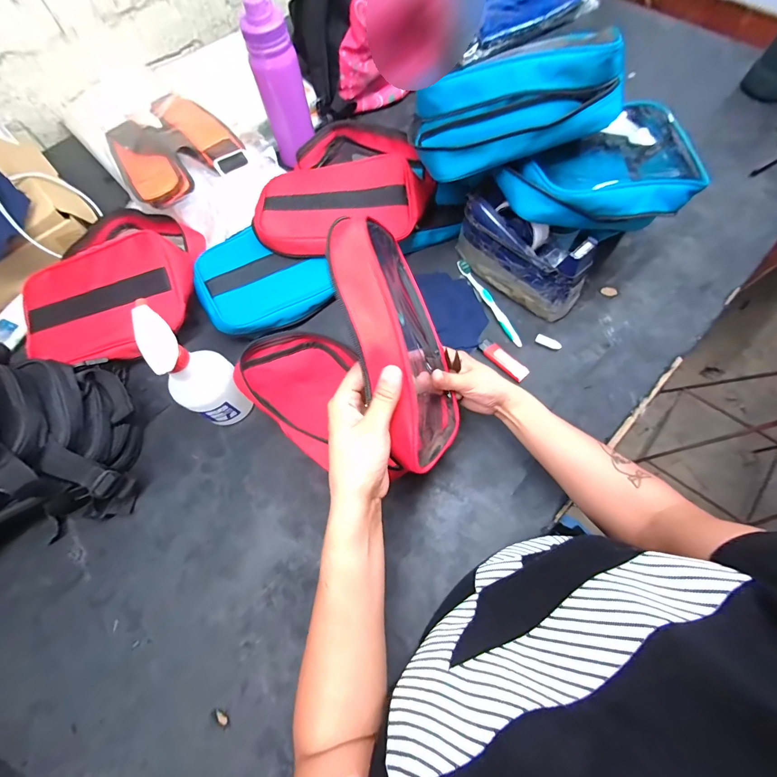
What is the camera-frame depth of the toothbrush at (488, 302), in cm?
55.9
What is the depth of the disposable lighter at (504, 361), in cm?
51.9
